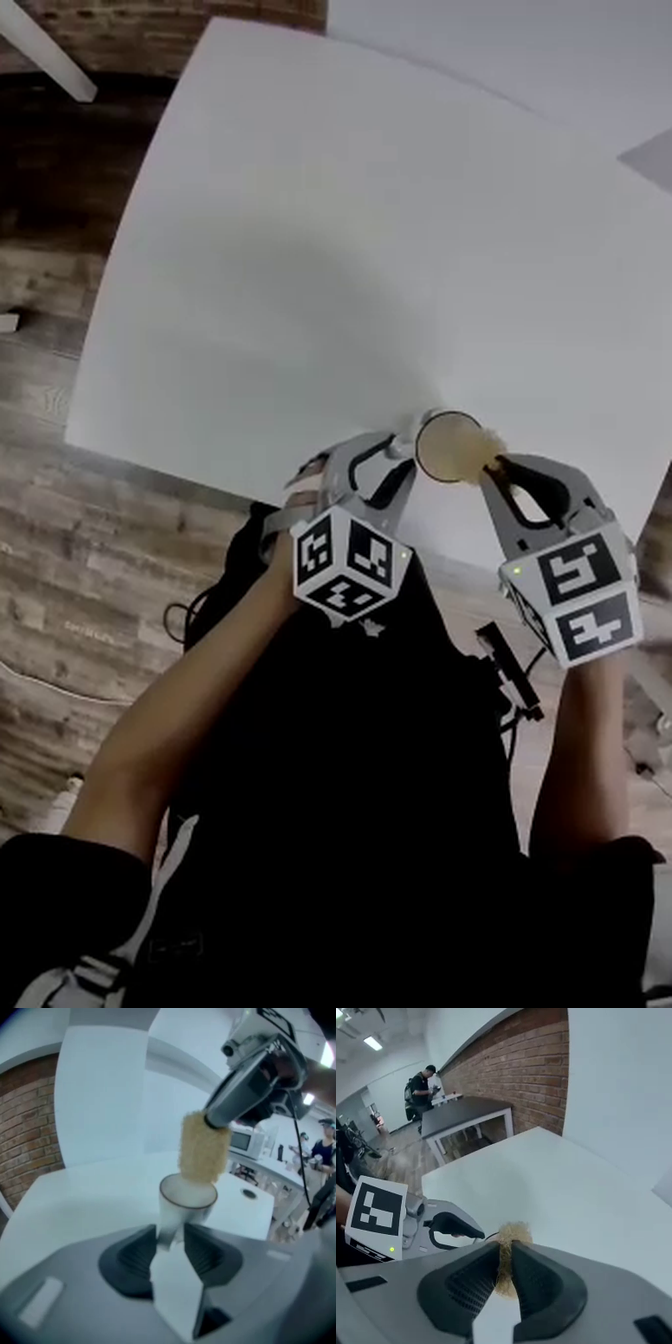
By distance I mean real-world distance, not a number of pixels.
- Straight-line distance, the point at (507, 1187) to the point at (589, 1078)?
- roughly 17.3 inches
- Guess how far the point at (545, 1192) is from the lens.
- roughly 13.8 inches
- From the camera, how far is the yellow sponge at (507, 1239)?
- roughly 4.4 inches
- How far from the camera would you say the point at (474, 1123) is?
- roughly 39.9 inches
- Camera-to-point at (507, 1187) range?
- roughly 15.1 inches
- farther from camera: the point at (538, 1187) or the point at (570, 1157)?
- the point at (570, 1157)
